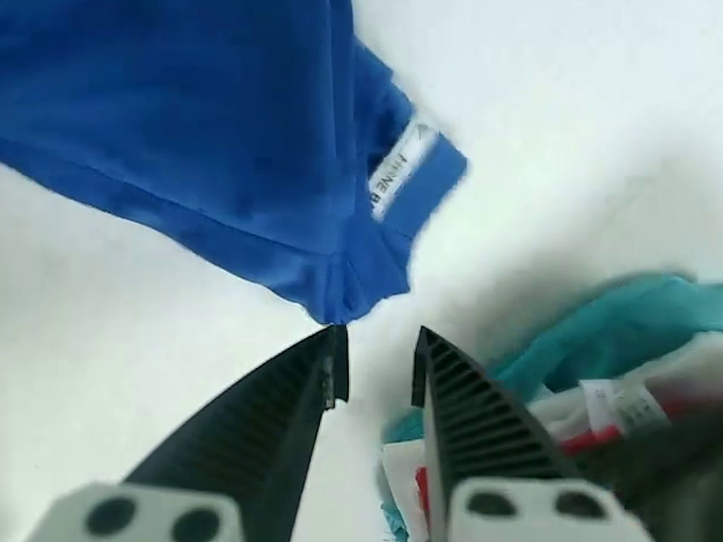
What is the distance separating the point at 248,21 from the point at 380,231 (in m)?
0.081

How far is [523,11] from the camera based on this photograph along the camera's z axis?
17.8 centimetres

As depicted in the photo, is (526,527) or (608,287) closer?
(526,527)

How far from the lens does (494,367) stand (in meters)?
0.217

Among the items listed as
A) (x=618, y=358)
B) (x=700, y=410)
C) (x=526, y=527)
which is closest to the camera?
(x=526, y=527)

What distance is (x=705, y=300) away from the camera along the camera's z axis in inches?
7.82

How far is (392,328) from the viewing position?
0.207m

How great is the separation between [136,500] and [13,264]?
0.482 ft

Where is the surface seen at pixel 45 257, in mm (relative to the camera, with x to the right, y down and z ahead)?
(-110, -5, 186)

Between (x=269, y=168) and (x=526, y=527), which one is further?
(x=269, y=168)

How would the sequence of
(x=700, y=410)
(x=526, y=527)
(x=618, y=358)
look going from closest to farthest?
(x=526, y=527) → (x=700, y=410) → (x=618, y=358)

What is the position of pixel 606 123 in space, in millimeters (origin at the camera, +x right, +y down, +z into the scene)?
(91, -55, 192)

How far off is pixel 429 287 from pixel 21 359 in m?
0.153

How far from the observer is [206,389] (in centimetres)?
20.6

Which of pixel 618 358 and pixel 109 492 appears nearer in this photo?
pixel 109 492

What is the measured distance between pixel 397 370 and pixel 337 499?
2.59 inches

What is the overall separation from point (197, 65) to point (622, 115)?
15.1cm

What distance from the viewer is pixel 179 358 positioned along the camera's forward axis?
0.659 feet

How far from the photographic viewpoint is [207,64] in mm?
170

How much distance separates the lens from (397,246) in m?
0.196

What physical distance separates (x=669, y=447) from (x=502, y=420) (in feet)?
0.296

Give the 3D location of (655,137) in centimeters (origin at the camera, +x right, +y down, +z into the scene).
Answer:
(11.1, -5.1, 19.5)

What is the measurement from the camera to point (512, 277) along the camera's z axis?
0.206 meters
